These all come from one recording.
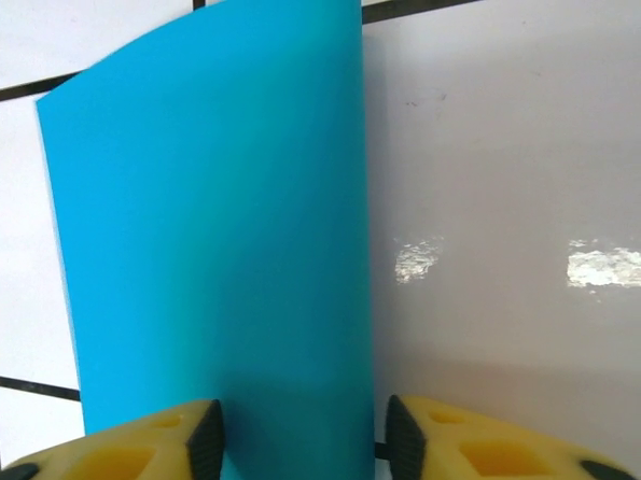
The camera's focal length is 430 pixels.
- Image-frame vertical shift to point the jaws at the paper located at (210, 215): Up
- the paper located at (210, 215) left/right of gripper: Left
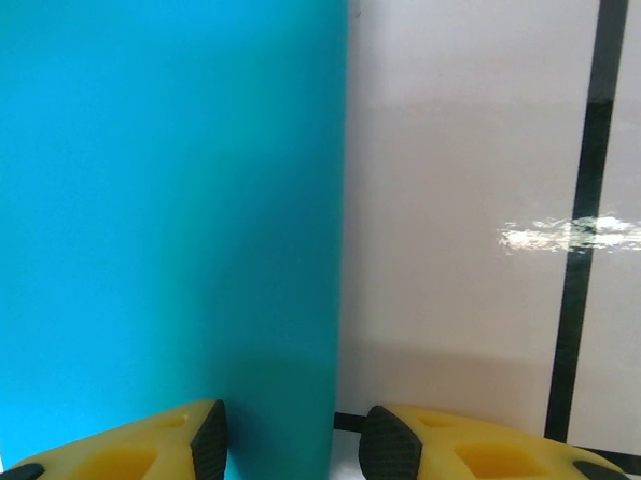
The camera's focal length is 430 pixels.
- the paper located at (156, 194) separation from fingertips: 6 centimetres
